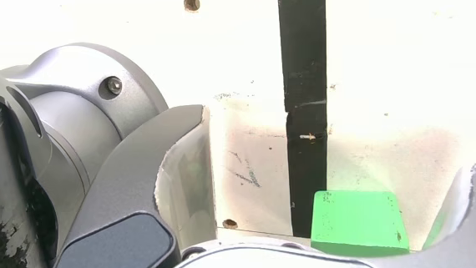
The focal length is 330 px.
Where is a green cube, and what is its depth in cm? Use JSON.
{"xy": [356, 224], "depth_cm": 15.0}
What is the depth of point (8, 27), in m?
0.197
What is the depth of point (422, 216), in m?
0.166
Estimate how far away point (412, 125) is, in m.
0.148
